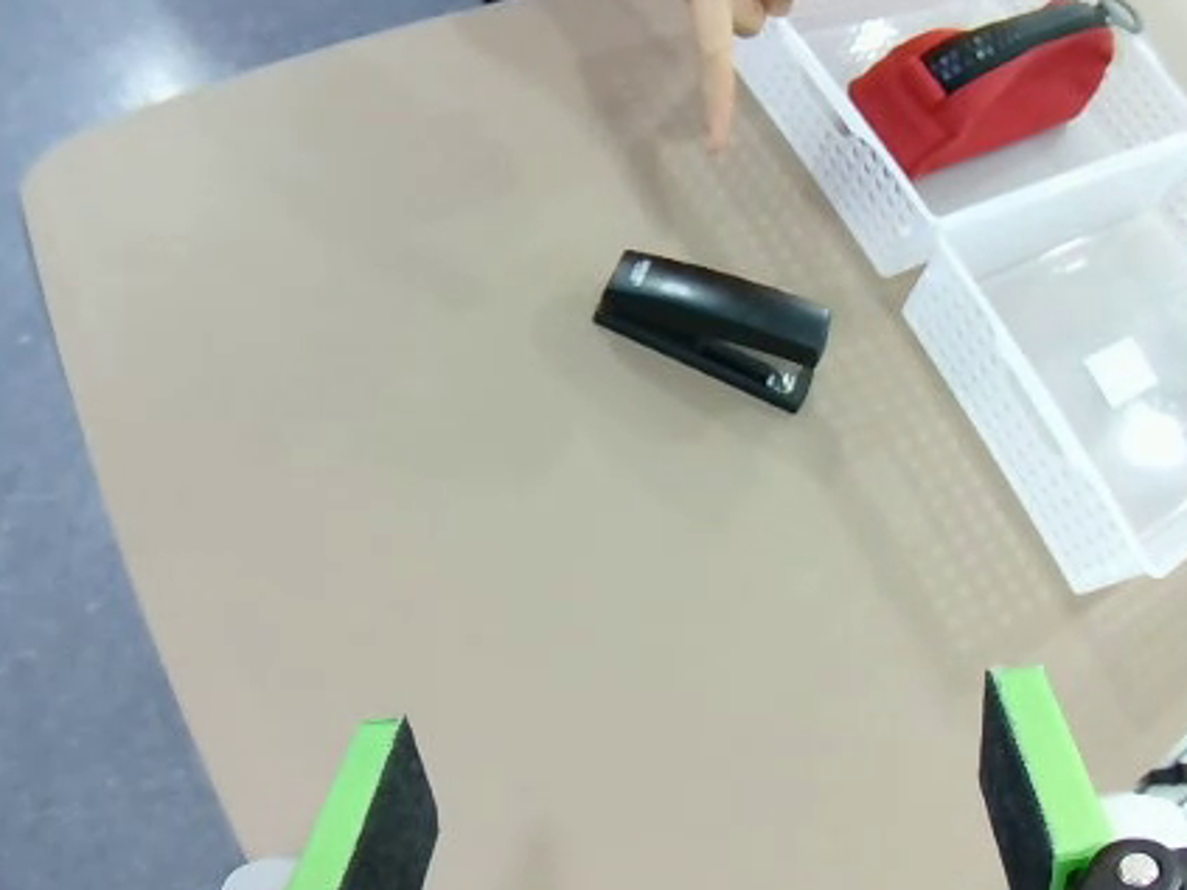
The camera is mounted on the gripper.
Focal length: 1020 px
Operator: Measured against the black stapler, does the red zippered pouch sit left or right in the frame?
Robot: Right.
Operator: Is the black stapler located up or down from the red zippered pouch, as seen in the picture?
Robot: Down.
